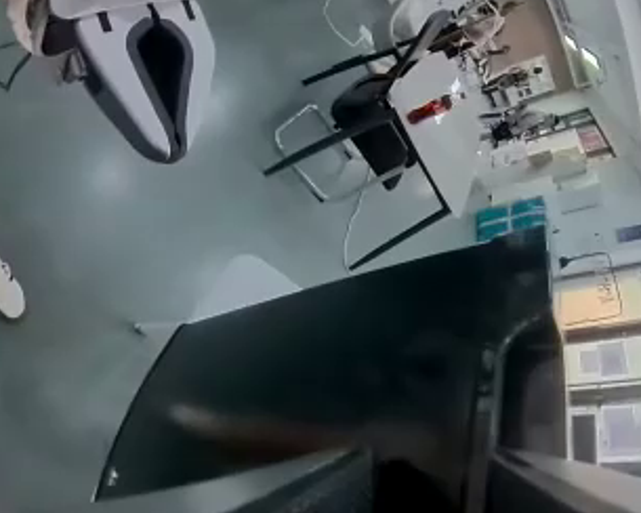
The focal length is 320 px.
| the spot at pixel column 333, row 47 distance from viewpoint | 2.29 m |
| larger camera distance the spot at pixel column 557, row 95 or the spot at pixel column 263, row 234 | the spot at pixel column 557, row 95 |
| the spot at pixel column 587, row 301 depth | 2.97 m |
| farther from viewpoint the spot at pixel column 366, row 192 vs the spot at pixel column 423, row 240 | the spot at pixel column 423, row 240 |
